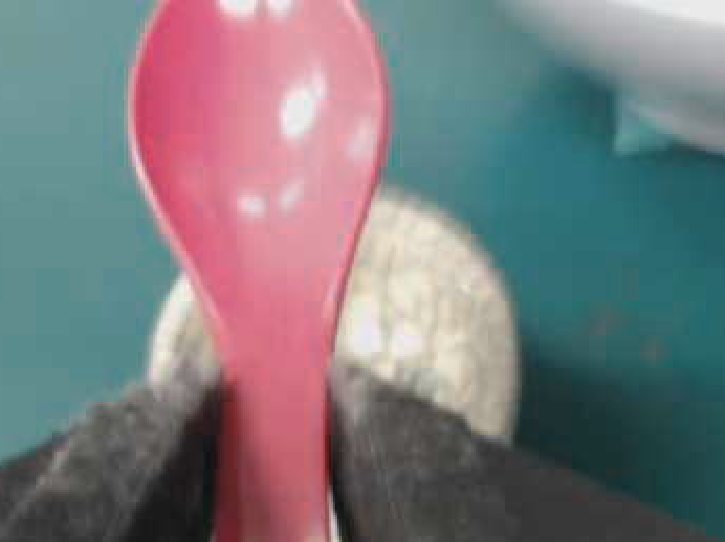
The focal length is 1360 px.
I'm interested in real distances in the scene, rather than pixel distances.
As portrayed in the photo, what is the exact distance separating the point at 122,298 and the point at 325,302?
0.118 metres

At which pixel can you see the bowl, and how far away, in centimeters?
(640,32), 22.8 centimeters

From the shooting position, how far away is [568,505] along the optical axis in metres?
0.102

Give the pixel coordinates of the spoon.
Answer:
[258,147]

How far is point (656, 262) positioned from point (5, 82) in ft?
0.513

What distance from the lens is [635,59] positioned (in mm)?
237

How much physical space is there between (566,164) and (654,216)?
23 mm

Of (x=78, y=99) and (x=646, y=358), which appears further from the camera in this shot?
(x=78, y=99)

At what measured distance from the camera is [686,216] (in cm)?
27.9

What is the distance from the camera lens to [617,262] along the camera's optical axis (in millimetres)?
272

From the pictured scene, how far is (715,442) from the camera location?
0.245m

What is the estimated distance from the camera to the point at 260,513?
15.4 cm

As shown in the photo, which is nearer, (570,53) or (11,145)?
(570,53)

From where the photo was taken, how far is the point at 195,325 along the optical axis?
0.763 ft

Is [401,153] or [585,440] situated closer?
[585,440]

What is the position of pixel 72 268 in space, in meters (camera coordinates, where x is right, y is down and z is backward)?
(-0.060, -0.001, -0.282)

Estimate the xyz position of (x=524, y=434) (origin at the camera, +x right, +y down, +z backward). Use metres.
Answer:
(0.030, 0.030, -0.249)

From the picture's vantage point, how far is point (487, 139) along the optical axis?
29.6cm
